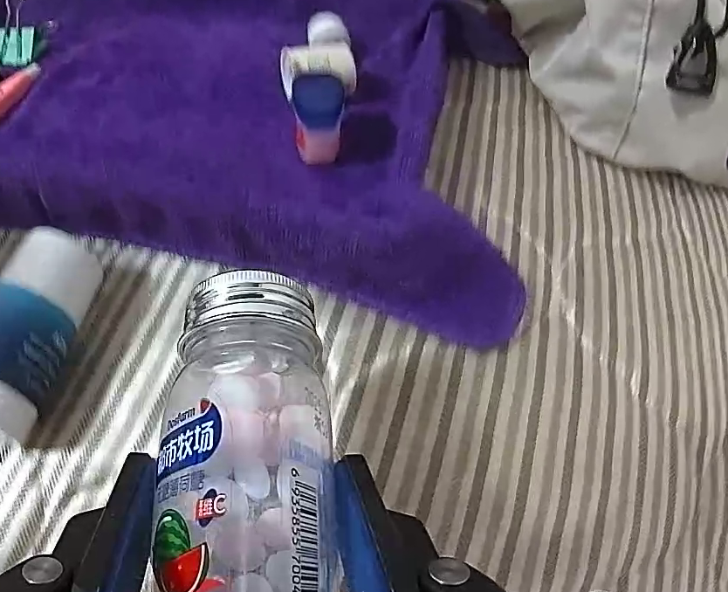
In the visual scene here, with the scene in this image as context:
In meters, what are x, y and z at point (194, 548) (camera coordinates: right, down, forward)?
(-0.028, 0.044, 0.083)

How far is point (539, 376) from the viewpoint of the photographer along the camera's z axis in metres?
0.19

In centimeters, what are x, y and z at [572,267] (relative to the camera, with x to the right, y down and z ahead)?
(9.3, -1.3, 22.5)

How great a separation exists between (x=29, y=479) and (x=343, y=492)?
122 mm

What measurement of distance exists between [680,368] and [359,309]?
0.14 metres

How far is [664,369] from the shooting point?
20.0 centimetres

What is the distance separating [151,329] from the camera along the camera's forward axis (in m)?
0.19

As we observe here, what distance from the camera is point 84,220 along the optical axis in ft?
0.64

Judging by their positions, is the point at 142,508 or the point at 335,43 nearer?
the point at 142,508

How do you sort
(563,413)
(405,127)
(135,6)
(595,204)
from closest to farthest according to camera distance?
(563,413)
(405,127)
(595,204)
(135,6)

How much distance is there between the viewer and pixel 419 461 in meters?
0.17

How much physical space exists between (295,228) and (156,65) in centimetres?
18.5

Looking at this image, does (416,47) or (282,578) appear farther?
(416,47)

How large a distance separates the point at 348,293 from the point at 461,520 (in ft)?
0.29

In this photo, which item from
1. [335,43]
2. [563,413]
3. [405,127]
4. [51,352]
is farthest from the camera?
[335,43]

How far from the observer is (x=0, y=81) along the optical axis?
27.3 centimetres

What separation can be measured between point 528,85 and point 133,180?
9.49 inches

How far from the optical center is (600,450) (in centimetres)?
17.8

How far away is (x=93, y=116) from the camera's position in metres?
0.25

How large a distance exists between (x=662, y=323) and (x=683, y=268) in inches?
1.61

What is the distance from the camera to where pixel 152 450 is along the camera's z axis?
6.34 inches

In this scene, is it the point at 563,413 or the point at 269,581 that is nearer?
the point at 269,581

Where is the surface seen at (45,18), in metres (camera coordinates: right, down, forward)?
(-0.222, -0.215, 0.309)
